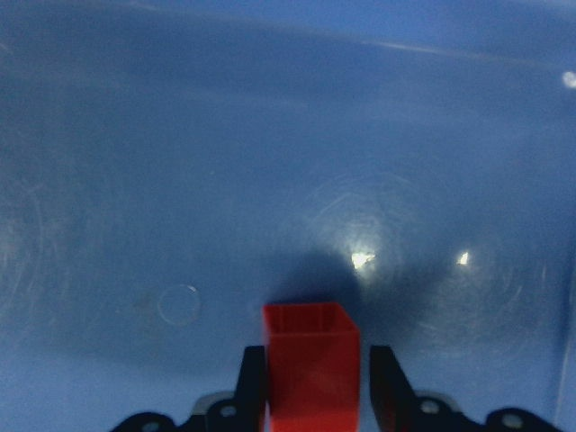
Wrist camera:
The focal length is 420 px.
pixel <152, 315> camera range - 6 inches
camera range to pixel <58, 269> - 6 inches
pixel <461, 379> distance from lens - 7 inches
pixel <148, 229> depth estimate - 6 inches
